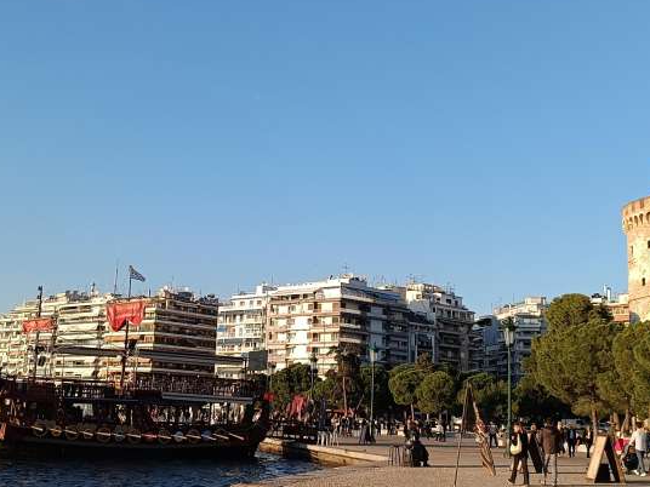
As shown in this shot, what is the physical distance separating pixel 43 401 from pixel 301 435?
16.4 metres

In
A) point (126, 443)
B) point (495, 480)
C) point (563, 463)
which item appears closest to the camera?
point (495, 480)

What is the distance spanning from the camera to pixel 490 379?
251 ft

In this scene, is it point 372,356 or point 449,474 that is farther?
point 372,356

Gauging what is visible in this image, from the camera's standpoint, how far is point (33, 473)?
39.0 m

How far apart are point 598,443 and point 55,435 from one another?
3410 centimetres

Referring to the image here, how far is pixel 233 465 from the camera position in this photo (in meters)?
48.3

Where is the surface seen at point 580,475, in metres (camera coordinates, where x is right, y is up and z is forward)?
(6.29, -5.73, 23.69)

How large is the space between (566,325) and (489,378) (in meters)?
16.7

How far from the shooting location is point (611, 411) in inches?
2042

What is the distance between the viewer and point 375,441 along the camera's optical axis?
52851mm

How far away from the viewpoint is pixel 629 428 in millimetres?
49647

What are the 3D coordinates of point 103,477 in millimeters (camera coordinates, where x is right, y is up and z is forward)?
(-9089, -9616, 38757)

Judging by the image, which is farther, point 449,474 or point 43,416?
point 43,416

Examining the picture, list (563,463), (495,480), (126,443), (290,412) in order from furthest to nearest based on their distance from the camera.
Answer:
1. (290,412)
2. (126,443)
3. (563,463)
4. (495,480)

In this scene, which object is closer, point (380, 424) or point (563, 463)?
point (563, 463)

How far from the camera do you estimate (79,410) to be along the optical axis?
52.0 m

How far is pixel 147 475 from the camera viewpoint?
40839 mm

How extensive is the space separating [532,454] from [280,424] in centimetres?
4507

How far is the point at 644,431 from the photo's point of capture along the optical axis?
23567 millimetres

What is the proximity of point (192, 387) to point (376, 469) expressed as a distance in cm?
3236

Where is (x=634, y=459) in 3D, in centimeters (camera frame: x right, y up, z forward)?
(756, -529, 2348)

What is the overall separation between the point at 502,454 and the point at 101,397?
25.1 m
